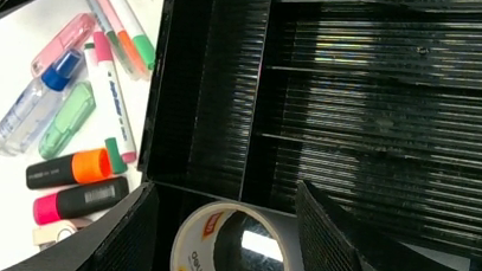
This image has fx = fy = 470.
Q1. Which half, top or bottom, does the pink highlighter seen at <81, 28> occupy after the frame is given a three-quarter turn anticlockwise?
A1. top

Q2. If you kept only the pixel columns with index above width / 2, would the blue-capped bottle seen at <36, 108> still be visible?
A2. no

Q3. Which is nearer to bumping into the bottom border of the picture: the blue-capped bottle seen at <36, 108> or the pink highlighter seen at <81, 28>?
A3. the blue-capped bottle

